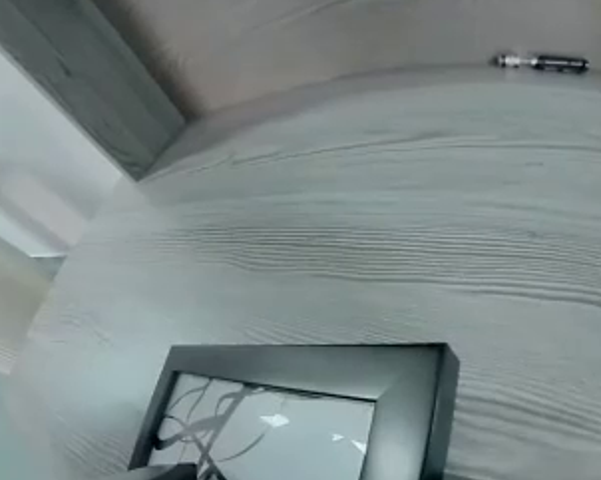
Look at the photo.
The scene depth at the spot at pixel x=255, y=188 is 25.6 cm.
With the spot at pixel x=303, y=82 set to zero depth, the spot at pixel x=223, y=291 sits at -16.7 cm.
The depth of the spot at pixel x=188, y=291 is 20.8 cm.
